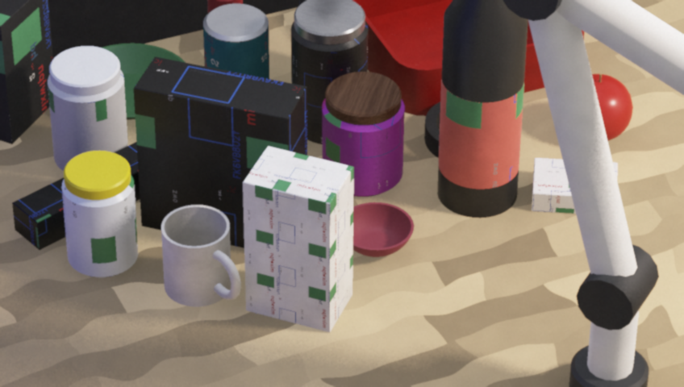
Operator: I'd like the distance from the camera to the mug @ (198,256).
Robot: The depth is 2.52 metres.
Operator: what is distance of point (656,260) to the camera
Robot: About 2.62 metres from the camera.
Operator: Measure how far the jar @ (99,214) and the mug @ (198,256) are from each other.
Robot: 0.11 metres
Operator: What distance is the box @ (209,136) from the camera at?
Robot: It's 2.55 metres away.
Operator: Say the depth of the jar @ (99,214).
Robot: It's 2.53 metres away.
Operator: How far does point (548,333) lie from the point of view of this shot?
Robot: Point (548,333) sits about 2.53 metres away.
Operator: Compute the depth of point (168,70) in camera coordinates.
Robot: 2.57 metres.
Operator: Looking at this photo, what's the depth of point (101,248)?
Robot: That's 2.56 metres.
